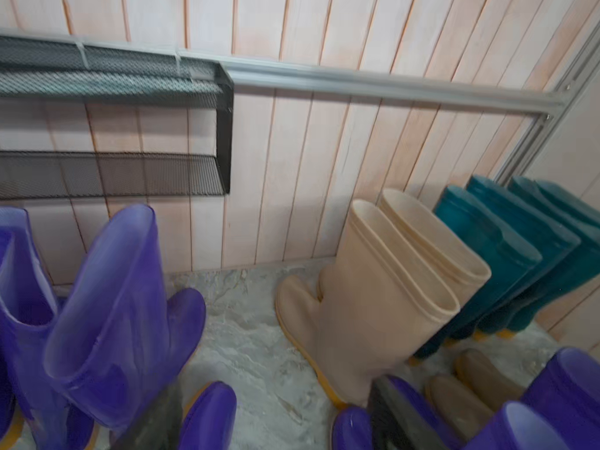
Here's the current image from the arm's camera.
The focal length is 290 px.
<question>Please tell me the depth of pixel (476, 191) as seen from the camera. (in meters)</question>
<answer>Pixel (476, 191) sits about 0.502 meters away.</answer>
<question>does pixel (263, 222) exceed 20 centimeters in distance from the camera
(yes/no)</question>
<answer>Yes.</answer>
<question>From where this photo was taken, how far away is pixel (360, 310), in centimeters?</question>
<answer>Roughly 36.5 centimeters from the viewpoint.</answer>
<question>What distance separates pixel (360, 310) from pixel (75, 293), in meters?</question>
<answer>Around 0.293 meters, point to point.</answer>
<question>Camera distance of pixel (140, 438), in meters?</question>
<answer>About 0.065 meters from the camera.</answer>
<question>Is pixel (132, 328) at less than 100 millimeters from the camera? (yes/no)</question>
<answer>No.</answer>
